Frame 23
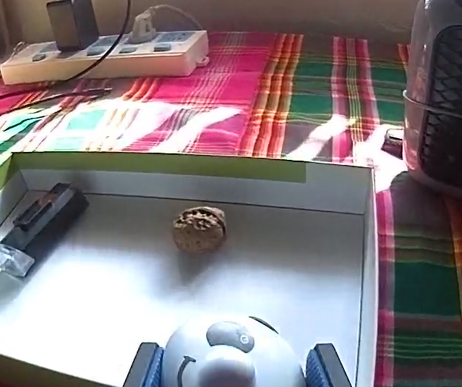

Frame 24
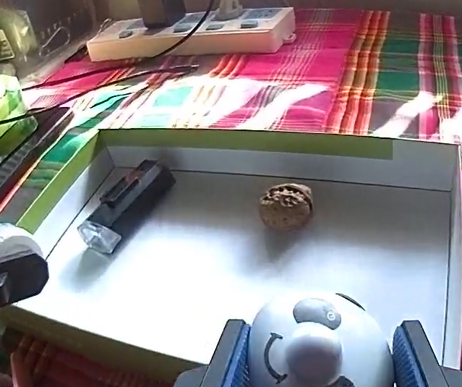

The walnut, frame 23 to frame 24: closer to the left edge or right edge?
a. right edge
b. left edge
a

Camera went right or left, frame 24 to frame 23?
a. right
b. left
a

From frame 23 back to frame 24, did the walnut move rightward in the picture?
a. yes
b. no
a

